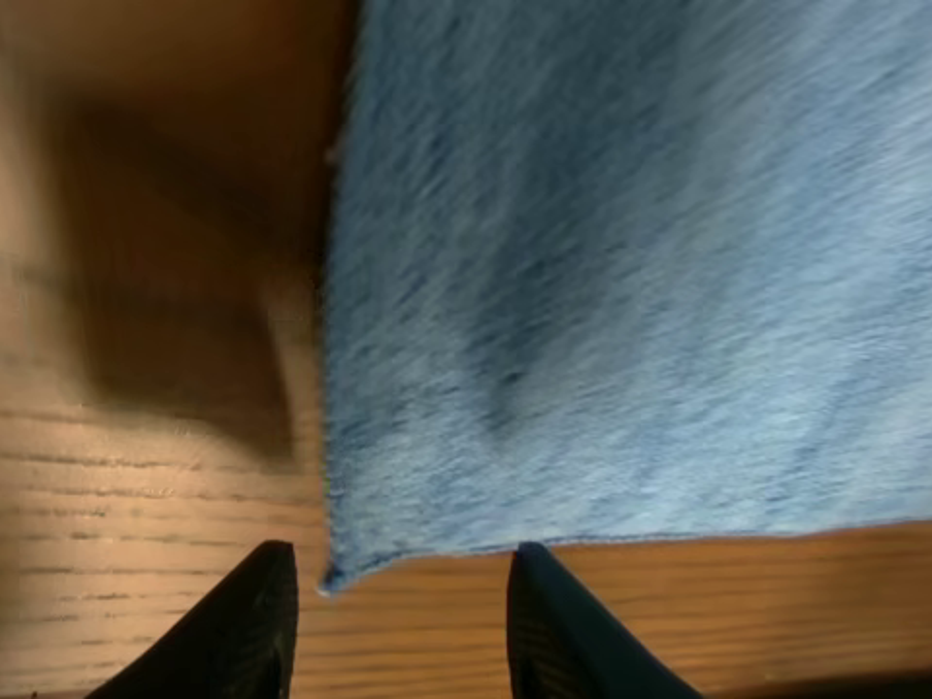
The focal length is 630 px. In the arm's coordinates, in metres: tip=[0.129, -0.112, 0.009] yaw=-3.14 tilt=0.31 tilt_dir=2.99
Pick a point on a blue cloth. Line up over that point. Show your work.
Blue cloth: pixel (670, 261)
Going straight down, the gripper lands at: (354, 482)
Offset right in the picture ≈ 0.057 m
Offset up in the picture ≈ 0.037 m
Picture right, in the arm's axes = (cos(yaw), sin(yaw)) = (cos(-3.14), sin(-3.14)) = (-1.000, -0.002)
Picture up, in the arm's axes = (-sin(yaw), cos(yaw)) = (0.002, -1.000)
Move = offset right × picture right + offset up × picture up = 0.057 × (-1.000, -0.002) + 0.037 × (0.002, -1.000) = (-0.057, -0.037) m
Goal = tip + move = (0.129, -0.112) + (-0.057, -0.037) = (0.072, -0.149) m
Length of the move = √((-0.057)² + (-0.037)²) = 0.068 m
Already lined up (within 0.02 m)? 0.068 ≥ 0.02, so no
